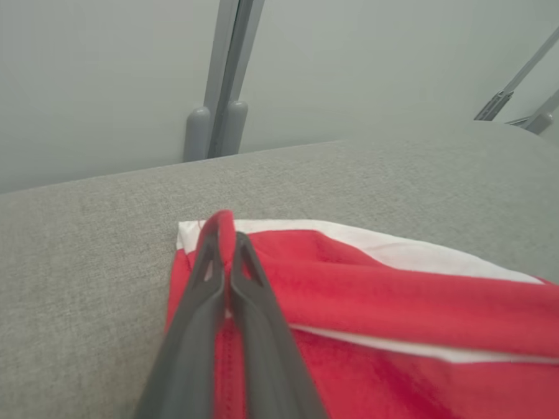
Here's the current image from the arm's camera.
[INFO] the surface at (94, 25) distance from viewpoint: 30.6 centimetres
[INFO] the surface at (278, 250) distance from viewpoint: 16.0 centimetres
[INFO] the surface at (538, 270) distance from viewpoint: 22.5 centimetres
